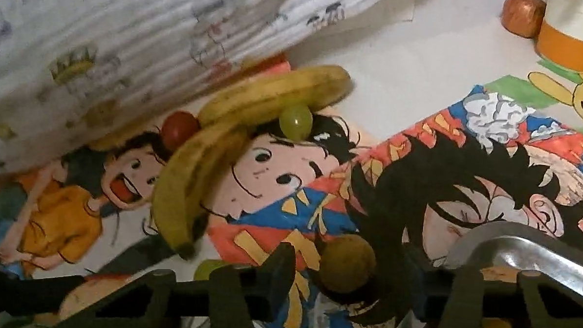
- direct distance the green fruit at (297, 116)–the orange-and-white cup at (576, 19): 323 millimeters
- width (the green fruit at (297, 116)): 24 millimeters
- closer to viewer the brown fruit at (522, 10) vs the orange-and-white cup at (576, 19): The orange-and-white cup
